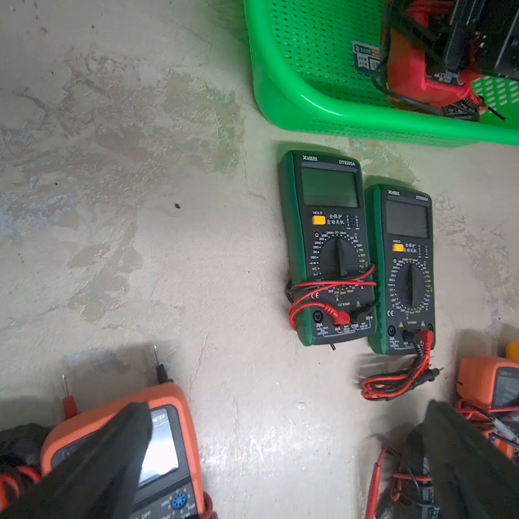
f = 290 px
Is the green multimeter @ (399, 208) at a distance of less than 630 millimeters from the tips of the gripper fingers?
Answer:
Yes
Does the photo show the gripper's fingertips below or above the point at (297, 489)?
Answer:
Above
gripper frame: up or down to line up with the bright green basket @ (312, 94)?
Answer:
Up
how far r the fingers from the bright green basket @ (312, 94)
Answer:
182 millimeters
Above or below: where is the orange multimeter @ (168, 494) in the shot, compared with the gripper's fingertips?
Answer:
Below
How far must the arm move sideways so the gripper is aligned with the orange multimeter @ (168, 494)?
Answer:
Left by 77 millimeters
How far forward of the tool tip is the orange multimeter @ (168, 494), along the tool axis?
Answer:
36 millimeters
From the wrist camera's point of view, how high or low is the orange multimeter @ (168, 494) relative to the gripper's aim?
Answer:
Down by 121 millimeters
